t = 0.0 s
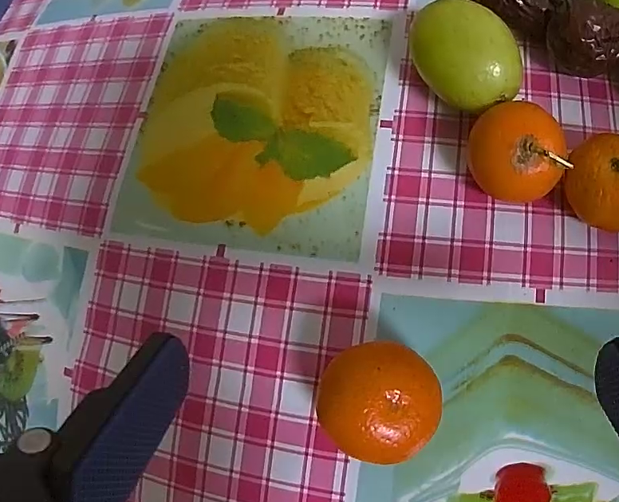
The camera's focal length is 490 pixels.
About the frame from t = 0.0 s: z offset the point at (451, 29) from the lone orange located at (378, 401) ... 0.02 m
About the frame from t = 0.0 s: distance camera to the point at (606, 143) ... 0.14 m
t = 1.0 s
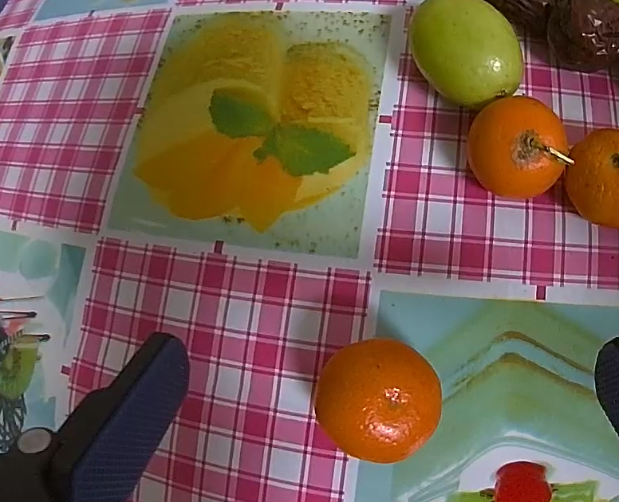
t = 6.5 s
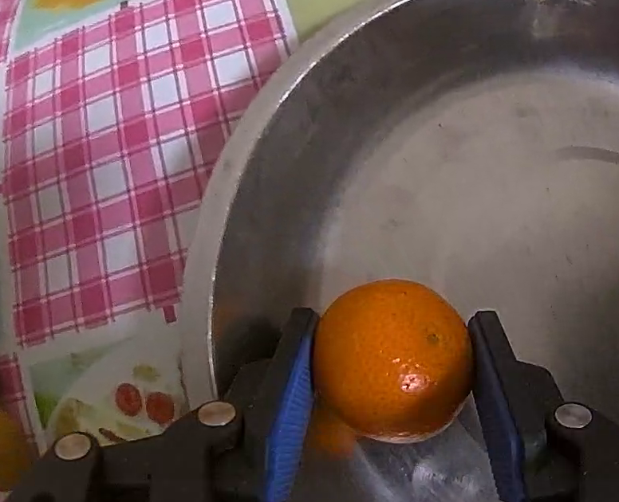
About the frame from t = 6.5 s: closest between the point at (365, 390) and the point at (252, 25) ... the point at (365, 390)
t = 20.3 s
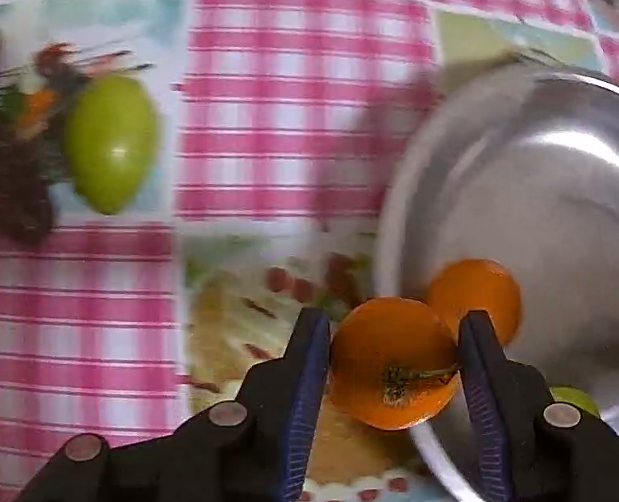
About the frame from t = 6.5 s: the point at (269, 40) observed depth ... 0.17 m
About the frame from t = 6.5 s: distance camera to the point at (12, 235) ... 0.16 m
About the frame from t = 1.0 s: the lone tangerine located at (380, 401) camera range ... 0.14 m
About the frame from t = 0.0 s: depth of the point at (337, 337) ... 0.18 m
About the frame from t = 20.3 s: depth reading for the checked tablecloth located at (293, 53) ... 0.22 m
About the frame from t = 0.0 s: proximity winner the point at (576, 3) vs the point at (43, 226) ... the point at (576, 3)
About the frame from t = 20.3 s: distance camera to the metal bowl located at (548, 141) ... 0.23 m
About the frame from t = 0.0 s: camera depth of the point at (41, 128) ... 0.24 m
